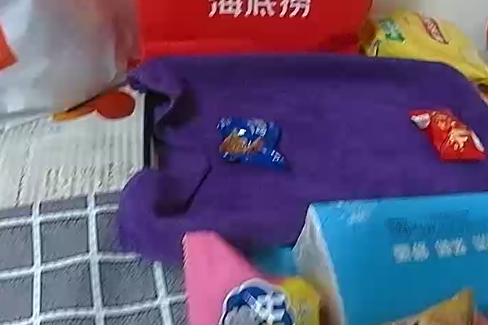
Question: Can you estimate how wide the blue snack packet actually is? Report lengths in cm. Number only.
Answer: 4.5

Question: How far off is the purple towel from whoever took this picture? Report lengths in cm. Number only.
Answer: 36.5

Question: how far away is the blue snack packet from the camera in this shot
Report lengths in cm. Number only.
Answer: 33.4

